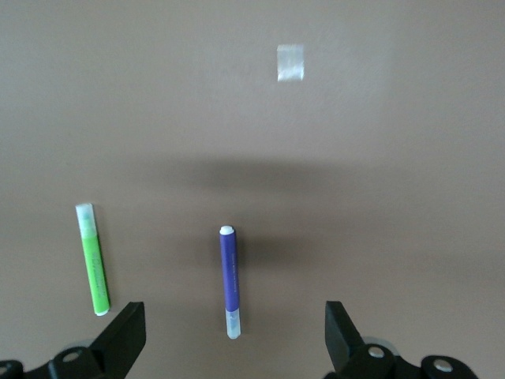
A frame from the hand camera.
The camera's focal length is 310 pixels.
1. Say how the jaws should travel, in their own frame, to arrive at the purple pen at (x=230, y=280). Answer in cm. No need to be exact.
Left 2 centimeters, down 5 centimeters and forward 17 centimeters.
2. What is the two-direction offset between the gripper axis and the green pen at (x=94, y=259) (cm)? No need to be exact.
Left 17 centimeters and down 3 centimeters.
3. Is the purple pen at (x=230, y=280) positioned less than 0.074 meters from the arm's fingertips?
No.
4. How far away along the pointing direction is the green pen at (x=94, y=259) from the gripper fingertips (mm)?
170 millimeters.
